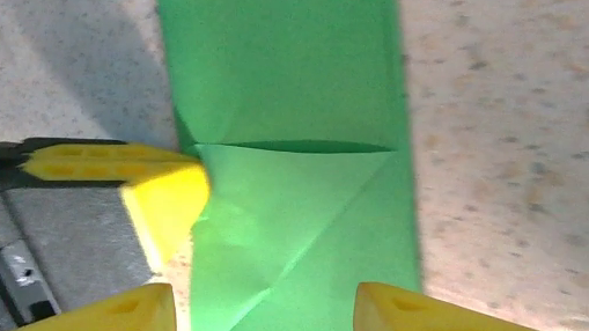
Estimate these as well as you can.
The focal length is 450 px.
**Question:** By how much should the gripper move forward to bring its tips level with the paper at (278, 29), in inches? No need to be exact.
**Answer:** 3

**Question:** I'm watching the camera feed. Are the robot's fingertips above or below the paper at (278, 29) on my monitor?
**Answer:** below

